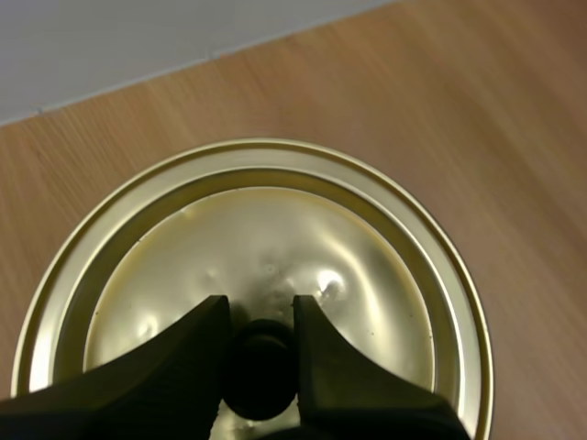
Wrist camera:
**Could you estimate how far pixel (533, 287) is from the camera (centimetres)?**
27.6cm

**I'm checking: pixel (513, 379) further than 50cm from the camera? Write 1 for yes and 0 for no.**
0

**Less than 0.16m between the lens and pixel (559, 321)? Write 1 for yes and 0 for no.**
0

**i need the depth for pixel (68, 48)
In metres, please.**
0.234m

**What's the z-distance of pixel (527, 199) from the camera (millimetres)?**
302mm

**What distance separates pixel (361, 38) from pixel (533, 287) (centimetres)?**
26.3cm

